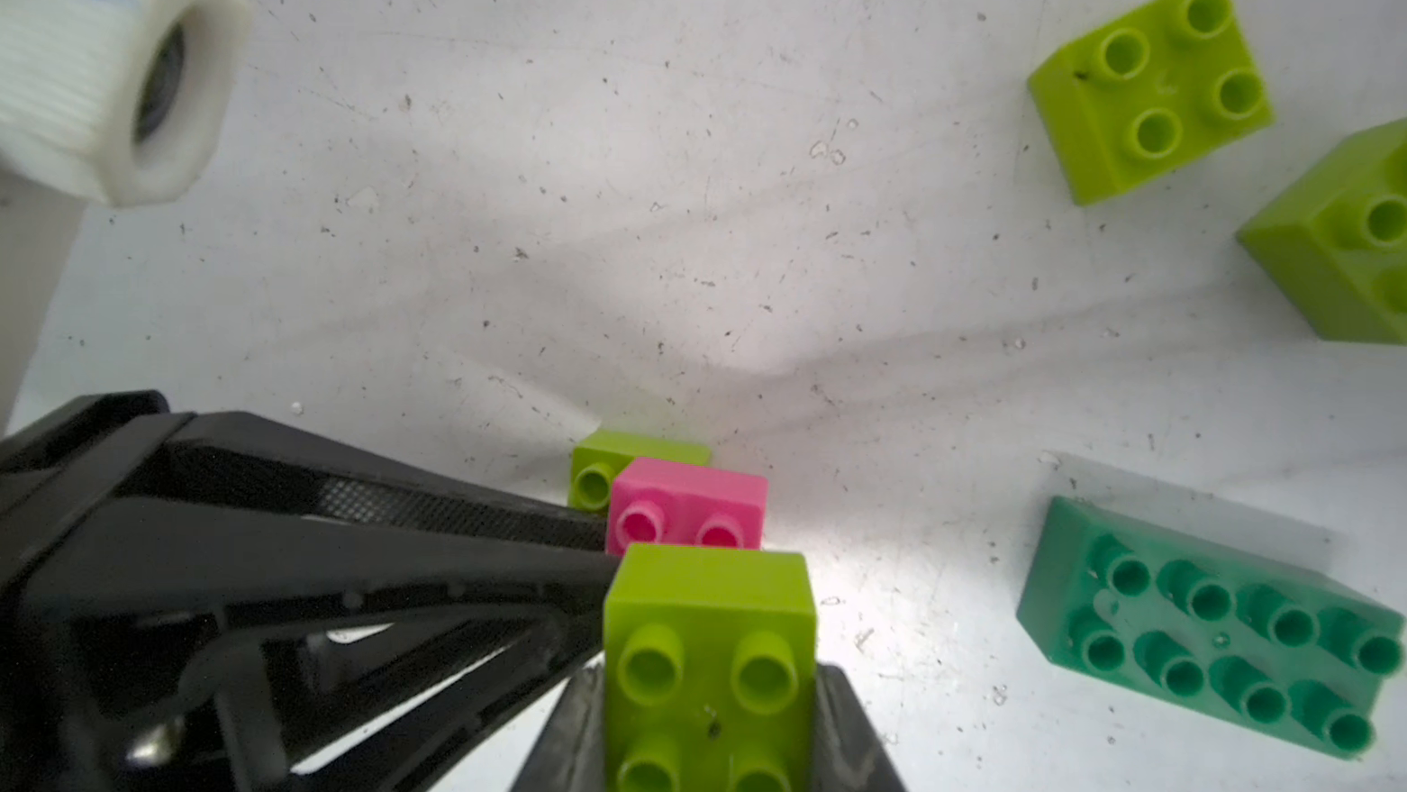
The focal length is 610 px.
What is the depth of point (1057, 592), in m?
0.135
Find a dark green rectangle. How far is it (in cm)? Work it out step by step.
Location: (1205, 629)
Edge pixels: (1184, 708), (1236, 550)
Apparent span = sqrt((1236 - 1184)**2 + (708 - 550)**2) = 166 px
True span ~ 3.3 cm
Depth = focal length * true span / apparent span = 610 * 3.3 / 166 = 12.1 cm
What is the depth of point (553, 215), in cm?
16.2
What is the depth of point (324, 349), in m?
0.172
